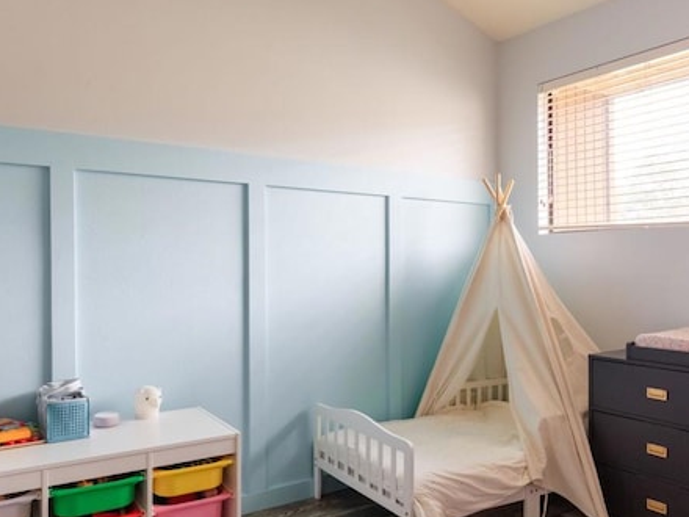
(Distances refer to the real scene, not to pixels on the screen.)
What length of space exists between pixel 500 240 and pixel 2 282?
2.39m

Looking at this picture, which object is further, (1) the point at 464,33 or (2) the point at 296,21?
(1) the point at 464,33

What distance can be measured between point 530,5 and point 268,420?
2.77 m

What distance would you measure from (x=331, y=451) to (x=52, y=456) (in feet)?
4.48

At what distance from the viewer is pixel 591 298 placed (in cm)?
332

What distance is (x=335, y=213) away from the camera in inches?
120

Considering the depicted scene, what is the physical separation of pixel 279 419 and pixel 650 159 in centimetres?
237

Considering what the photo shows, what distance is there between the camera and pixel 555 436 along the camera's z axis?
2.70 m

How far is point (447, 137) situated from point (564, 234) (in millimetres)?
908

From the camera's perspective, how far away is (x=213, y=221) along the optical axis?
2.64m

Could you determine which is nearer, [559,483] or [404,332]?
[559,483]

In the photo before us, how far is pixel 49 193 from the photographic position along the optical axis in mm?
2214

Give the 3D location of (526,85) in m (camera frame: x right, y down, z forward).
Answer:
(1.13, -1.08, 3.63)

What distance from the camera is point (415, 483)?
2330 millimetres

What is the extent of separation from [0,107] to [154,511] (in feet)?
5.47

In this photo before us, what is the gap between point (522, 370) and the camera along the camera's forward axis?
284cm

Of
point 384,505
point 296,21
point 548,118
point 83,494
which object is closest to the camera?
point 83,494

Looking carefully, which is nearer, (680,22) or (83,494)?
(83,494)

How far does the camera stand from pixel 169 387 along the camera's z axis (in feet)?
8.24

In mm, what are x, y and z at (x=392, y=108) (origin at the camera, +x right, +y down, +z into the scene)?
(267, -858, 3274)

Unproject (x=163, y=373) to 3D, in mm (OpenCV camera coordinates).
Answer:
(-829, 527, 2498)

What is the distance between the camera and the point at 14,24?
7.00ft

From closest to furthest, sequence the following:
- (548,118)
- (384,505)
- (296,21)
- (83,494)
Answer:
1. (83,494)
2. (384,505)
3. (296,21)
4. (548,118)
